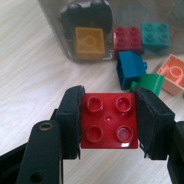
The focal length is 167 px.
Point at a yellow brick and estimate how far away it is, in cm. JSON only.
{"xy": [90, 39], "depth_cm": 16.4}
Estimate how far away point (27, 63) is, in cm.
21.6
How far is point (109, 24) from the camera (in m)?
0.145
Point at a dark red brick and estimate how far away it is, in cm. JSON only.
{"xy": [127, 37], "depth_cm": 16.4}
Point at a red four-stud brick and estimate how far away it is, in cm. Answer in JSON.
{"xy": [109, 119], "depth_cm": 9.7}
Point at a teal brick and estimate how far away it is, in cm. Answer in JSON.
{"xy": [155, 33], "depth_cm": 16.3}
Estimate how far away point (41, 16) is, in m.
0.250
